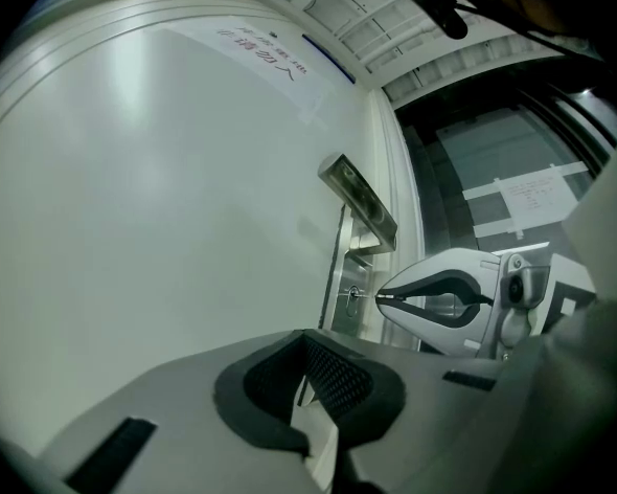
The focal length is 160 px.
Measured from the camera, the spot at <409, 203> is 12.3 inches away.
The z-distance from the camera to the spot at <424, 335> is 4.2 inches.
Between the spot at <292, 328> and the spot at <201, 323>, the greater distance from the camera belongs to the spot at <292, 328>.
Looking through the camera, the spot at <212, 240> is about 4.2 inches away.
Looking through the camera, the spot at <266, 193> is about 5.6 inches away.
